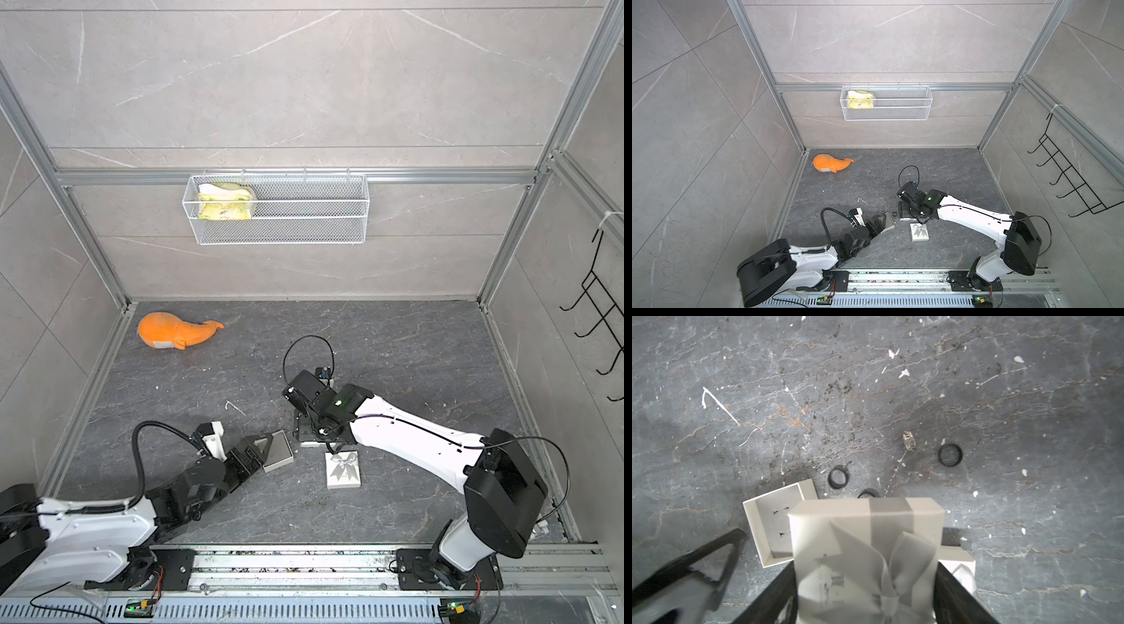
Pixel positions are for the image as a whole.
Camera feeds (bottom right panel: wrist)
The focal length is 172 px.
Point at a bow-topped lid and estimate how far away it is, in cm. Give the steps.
Position in the image: (866, 542)
Endpoints: (793, 560), (937, 560)
Size in the image = 937 − 793 = 144 px
Actual size ≈ 6.7 cm
Distance = focal length × actual size ÷ size in the image = 172 × 6.7 ÷ 144 = 8.0 cm
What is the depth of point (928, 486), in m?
0.19
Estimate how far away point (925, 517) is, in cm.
7.6
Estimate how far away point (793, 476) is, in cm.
21.1
